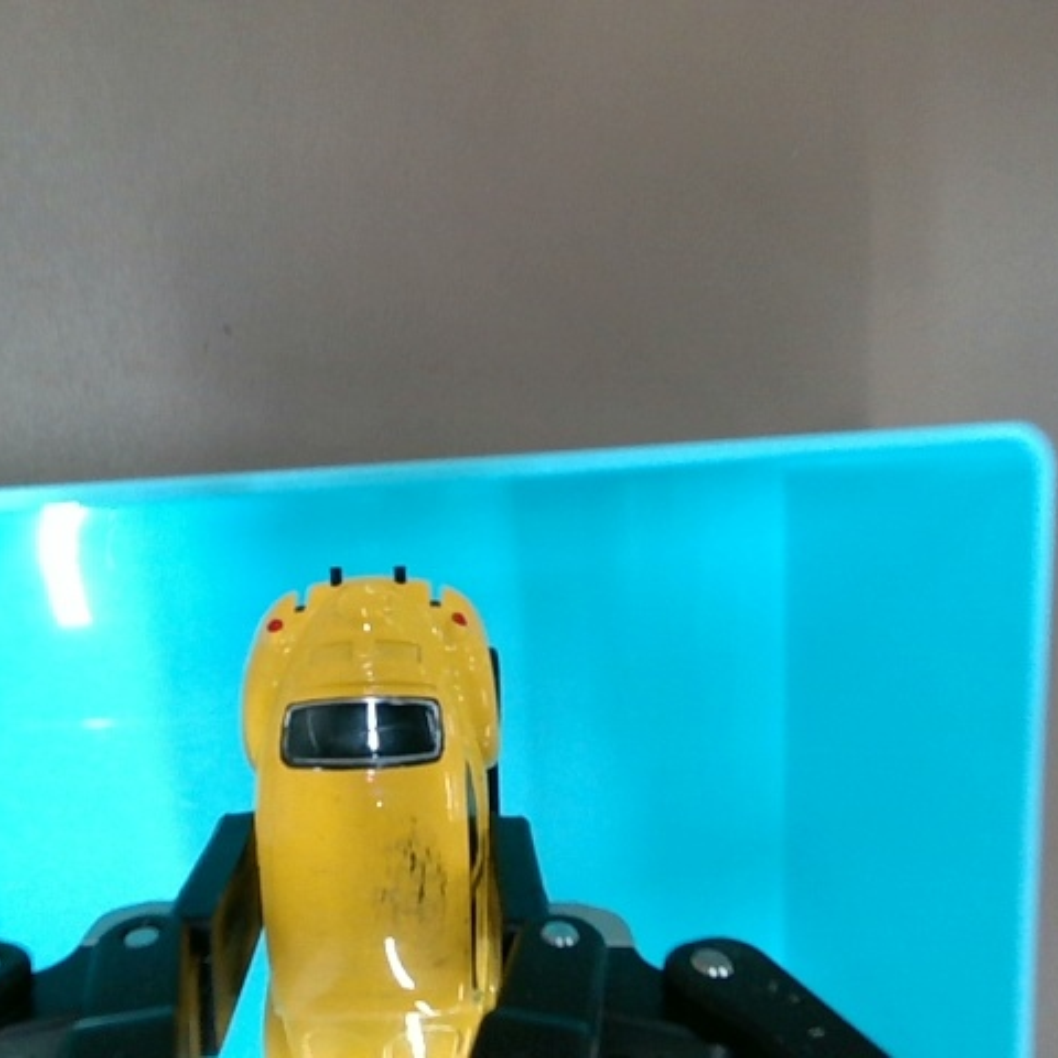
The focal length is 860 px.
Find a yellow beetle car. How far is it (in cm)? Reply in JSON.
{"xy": [371, 673], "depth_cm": 13.7}
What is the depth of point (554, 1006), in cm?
9.6
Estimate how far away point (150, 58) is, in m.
0.247
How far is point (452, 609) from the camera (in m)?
0.151
